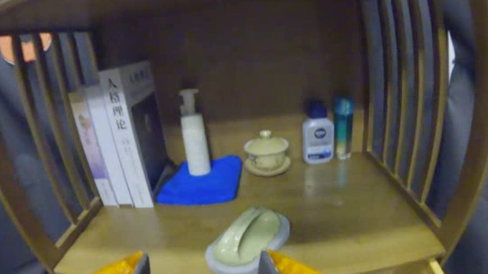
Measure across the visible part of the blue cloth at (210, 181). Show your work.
Real span ≈ 14.6 cm
Opposite edges: (161, 190), (239, 176)
Span in the image = √((239 - 161)² + (190 - 176)²) = 79 px
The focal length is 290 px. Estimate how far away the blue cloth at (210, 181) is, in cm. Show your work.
Depth = focal length · real span / span in the image = 290 · 14.6 / 79 = 53.6 cm
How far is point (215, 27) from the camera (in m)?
0.52
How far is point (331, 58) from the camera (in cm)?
51.3
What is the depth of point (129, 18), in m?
0.48
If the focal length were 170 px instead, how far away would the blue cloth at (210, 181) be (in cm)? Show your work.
Depth = focal length · real span / span in the image = 170 · 14.6 / 79 = 31.4 cm
